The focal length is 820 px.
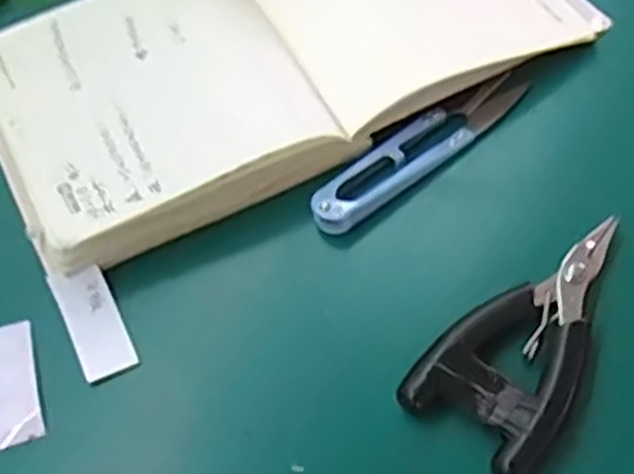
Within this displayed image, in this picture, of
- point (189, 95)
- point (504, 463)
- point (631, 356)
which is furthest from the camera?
point (189, 95)

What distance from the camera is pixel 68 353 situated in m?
0.291

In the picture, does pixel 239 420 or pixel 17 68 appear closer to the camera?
pixel 239 420

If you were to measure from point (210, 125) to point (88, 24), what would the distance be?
3.18 inches

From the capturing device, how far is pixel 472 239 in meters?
0.307

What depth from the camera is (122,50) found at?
0.348m

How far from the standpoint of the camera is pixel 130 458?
26.8cm

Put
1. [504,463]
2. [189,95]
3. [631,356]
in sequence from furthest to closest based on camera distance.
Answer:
1. [189,95]
2. [631,356]
3. [504,463]

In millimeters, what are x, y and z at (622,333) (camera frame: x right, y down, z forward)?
(103, 32, 268)

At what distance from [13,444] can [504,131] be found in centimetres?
21.4

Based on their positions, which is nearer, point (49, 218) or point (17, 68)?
point (49, 218)

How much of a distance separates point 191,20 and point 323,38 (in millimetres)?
55

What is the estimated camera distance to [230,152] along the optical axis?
12.32 inches

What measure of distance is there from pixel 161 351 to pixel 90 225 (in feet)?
0.167

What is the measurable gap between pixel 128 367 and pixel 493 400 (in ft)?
0.410

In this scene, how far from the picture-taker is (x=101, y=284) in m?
0.304

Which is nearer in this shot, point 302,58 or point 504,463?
point 504,463

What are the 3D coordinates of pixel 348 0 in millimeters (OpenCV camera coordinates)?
(15, -103, 368)

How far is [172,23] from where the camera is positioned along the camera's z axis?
0.353 metres

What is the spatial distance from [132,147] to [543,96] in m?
0.164

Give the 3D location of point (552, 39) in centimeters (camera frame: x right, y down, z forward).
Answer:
(9.7, -8.1, 33.8)

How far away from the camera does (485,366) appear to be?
10.26 inches

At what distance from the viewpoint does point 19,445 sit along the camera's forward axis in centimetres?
27.5
